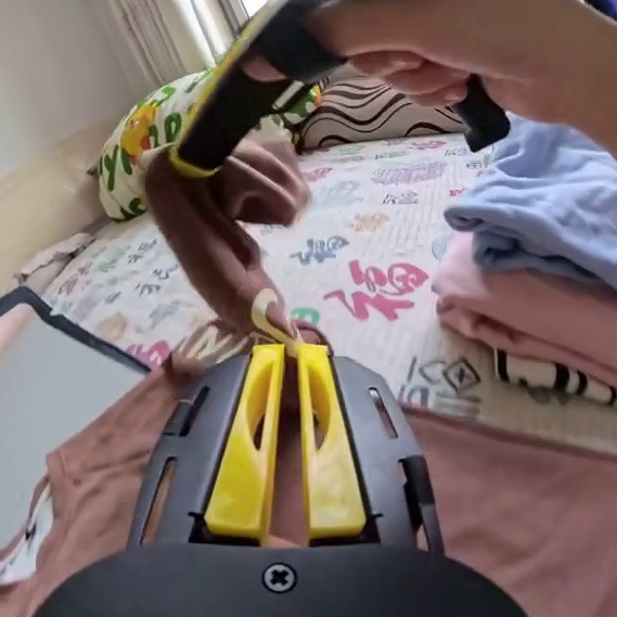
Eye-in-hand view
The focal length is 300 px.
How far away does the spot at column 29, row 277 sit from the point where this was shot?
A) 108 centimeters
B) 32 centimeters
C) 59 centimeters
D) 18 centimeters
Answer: A)
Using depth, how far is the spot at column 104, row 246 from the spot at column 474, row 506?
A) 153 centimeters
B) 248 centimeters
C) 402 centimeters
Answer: A)
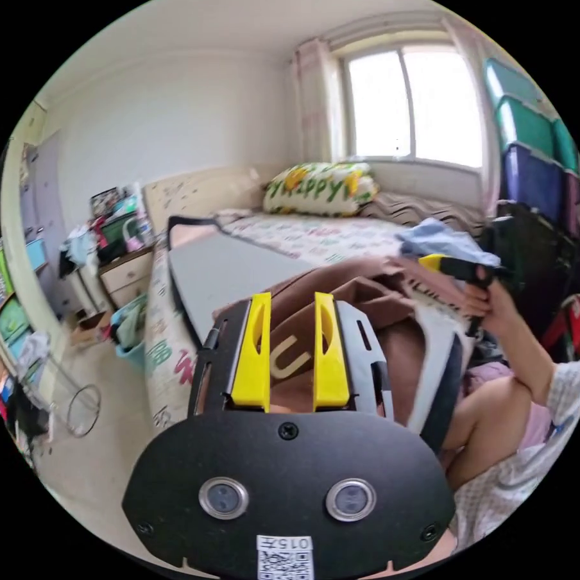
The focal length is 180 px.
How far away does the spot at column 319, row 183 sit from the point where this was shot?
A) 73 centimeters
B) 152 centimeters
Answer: B)
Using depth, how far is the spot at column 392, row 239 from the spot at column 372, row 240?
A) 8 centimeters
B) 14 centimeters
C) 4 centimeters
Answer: B)
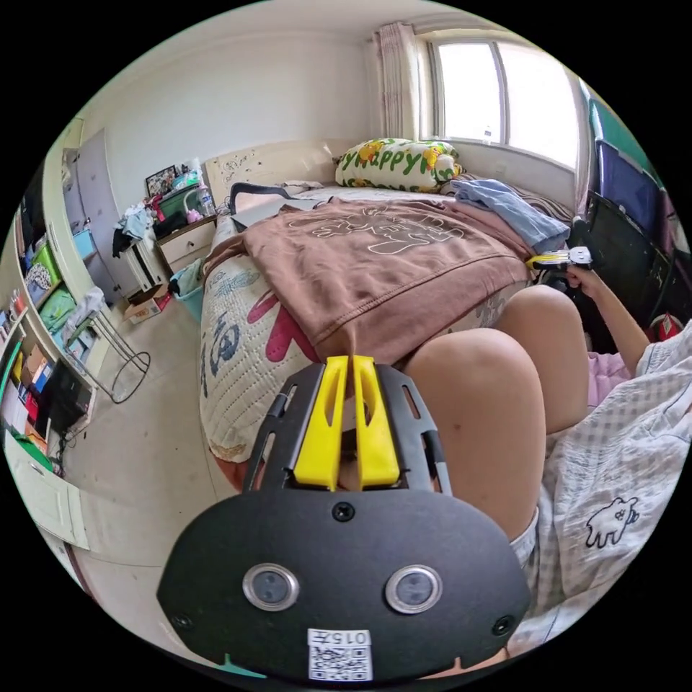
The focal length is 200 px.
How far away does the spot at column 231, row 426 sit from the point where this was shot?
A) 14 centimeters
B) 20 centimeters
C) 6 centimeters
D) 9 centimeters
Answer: B)
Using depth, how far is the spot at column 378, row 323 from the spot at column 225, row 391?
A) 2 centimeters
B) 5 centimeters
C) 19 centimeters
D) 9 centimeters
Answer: C)
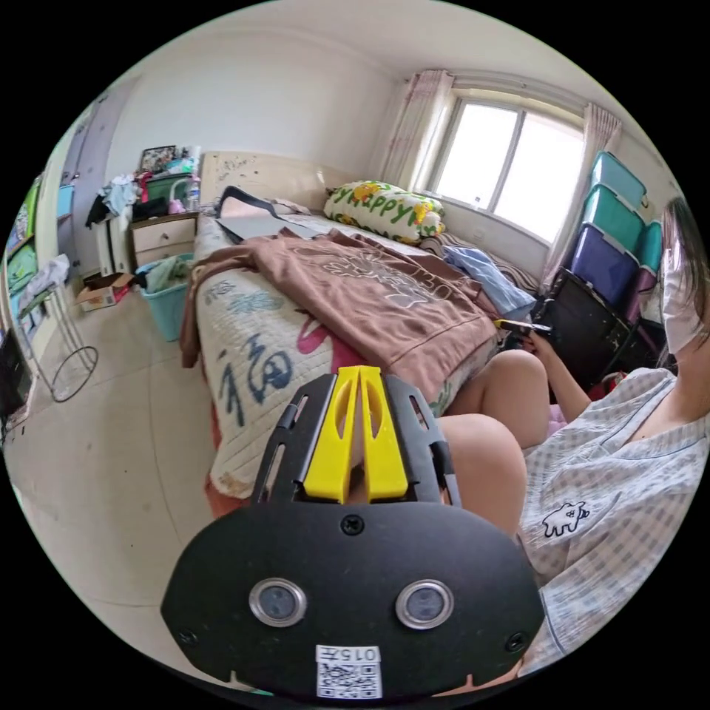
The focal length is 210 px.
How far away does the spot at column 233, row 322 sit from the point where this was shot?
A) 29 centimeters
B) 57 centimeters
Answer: A)
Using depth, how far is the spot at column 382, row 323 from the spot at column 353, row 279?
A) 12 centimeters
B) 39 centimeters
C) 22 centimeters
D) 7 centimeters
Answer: C)
